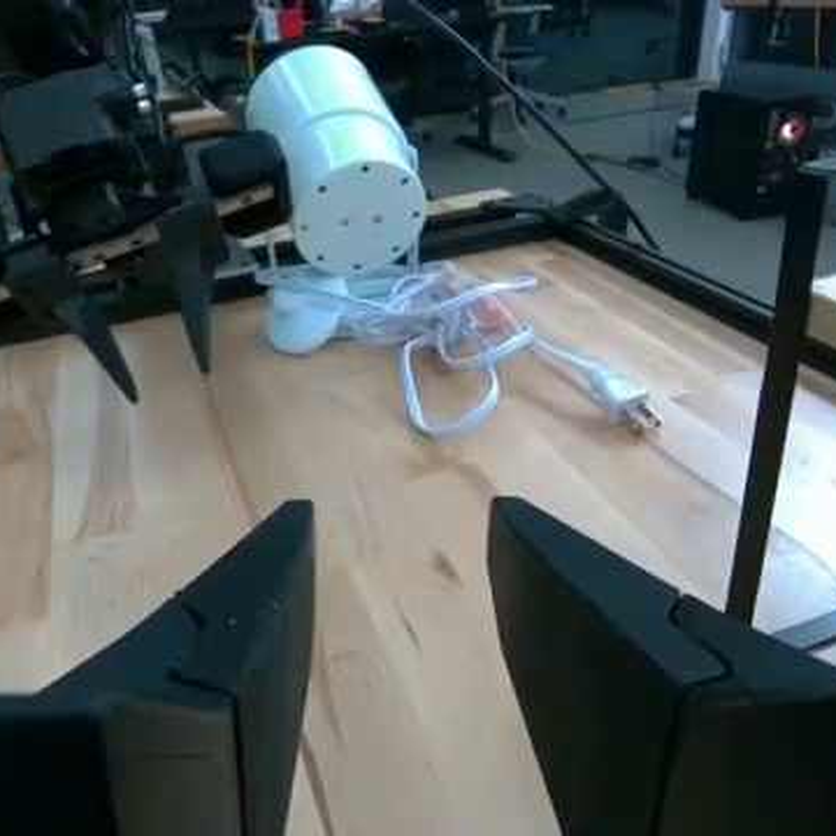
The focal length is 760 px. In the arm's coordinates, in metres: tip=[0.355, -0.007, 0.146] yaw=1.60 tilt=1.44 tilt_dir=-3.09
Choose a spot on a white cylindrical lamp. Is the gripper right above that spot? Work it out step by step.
White cylindrical lamp: at (330, 149)
Where the gripper would land: below the picture
Error right in the picture ≈ -0.022 m
Error up in the picture ≈ 0.412 m
Picture right, in the arm's axes = (cos(yaw), sin(yaw)) = (cos(1.60), sin(1.60)) = (-0.029, 1.000)
Picture up, in the arm's axes = (-sin(yaw), cos(yaw)) = (-1.000, -0.029)
Move = error right × picture right + error up × picture up = -0.022 × (-0.029, 1.000) + 0.412 × (-1.000, -0.029) = (-0.411, -0.034) m
New position = tip + move = (0.355, -0.007) + (-0.411, -0.034) = (-0.056, -0.041) m
Distance to move = √((-0.411)² + (-0.034)²) = 0.412 m
Lined up (within 0.02 m)? 0.412 ≥ 0.02, so no
